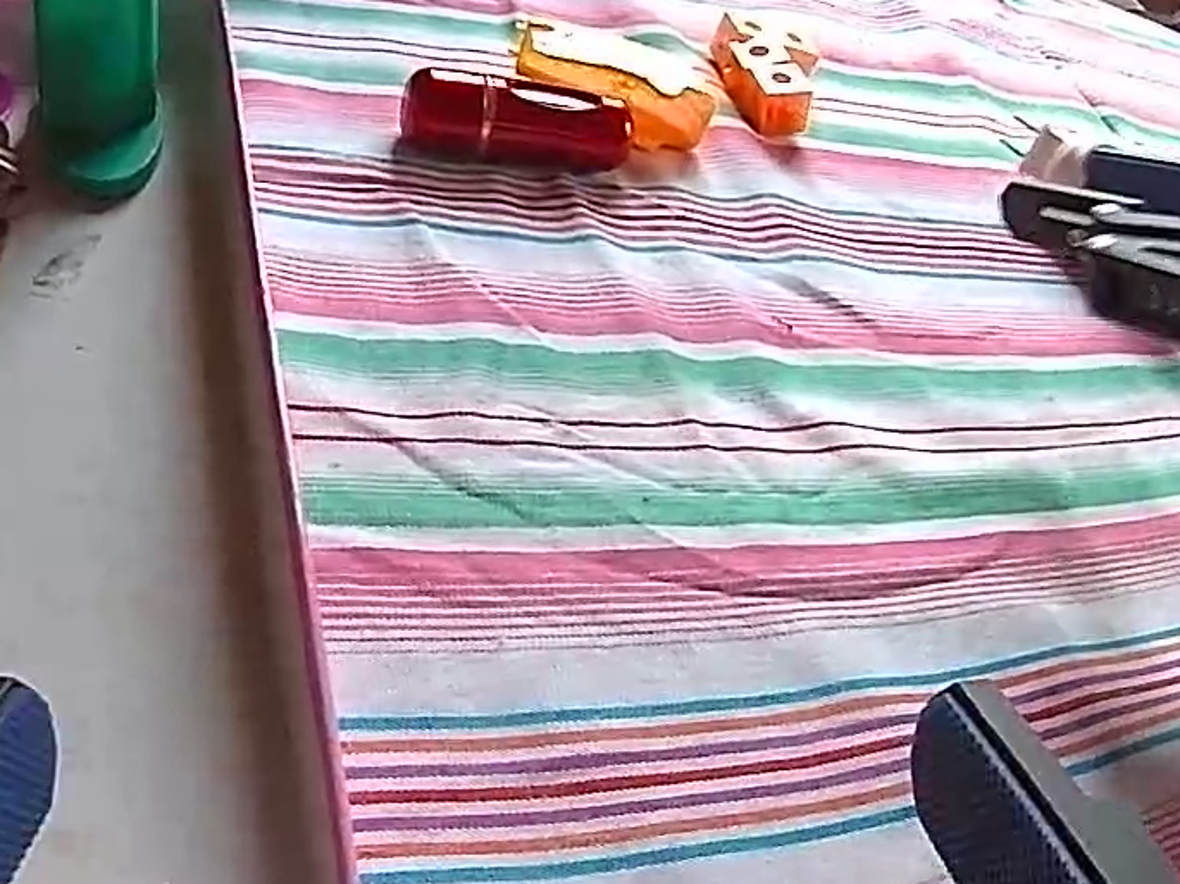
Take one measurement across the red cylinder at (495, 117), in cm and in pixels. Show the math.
Physical size ≈ 7.3 cm
Edges: (402, 105), (631, 137)
Size in the image = √((631 - 402)² + (137 - 105)²) = 231 px
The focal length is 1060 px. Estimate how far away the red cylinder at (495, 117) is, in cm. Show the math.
Distance from the camera = focal length × physical size / size in the image = 1060 × 7.3 / 231 = 33.5 cm
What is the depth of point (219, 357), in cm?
23.8
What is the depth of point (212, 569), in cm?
20.0
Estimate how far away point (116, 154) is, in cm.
27.6
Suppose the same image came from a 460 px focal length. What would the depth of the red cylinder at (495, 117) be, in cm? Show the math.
Distance from the camera = focal length × physical size / size in the image = 460 × 7.3 / 231 = 14.5 cm
